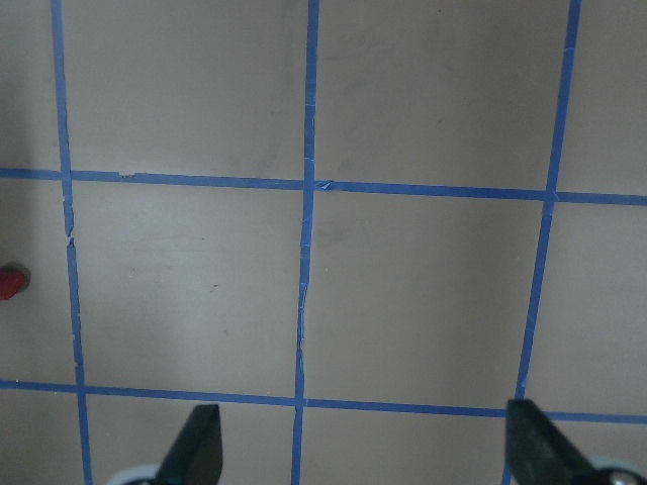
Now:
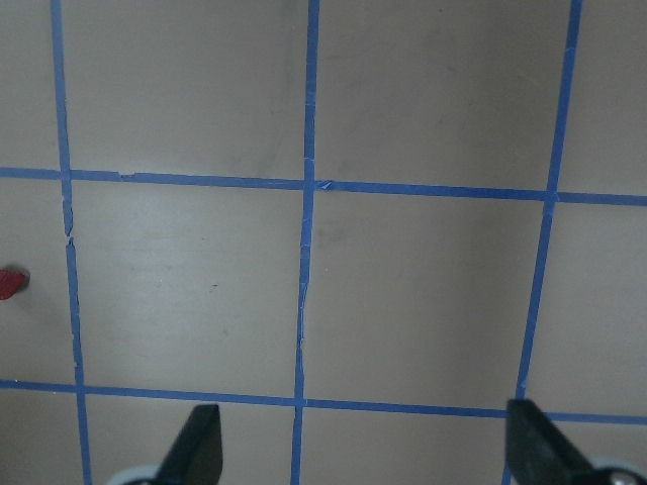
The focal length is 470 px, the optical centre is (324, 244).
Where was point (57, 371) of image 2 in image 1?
[58, 371]
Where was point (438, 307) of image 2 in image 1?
[438, 307]
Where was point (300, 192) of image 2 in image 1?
[300, 192]
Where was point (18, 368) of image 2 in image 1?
[19, 368]
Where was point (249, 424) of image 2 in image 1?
[249, 424]
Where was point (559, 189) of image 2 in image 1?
[558, 189]
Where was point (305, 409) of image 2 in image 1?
[306, 409]
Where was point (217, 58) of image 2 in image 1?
[217, 58]
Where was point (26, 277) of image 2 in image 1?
[27, 277]
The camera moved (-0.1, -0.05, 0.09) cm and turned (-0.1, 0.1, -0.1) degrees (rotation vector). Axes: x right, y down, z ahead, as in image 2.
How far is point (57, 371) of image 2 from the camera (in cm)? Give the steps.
In image 1: (58, 371)
Lens distortion: small
Without the rotation = (58, 371) rotated by (0.1, -0.1, 0.1) degrees = (57, 370)
Shift in y = 370 - 371 = -1 px, too small to triangulate
Depth: about 51.6 cm
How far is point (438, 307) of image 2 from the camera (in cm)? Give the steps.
In image 1: (438, 307)
Lens distortion: small
Without the rotation = (438, 307) rotated by (0.1, -0.1, 0.1) degrees = (437, 306)
Shift in x = 437 - 438 = -1 px, too small to triangulate
Depth: about 48.8 cm
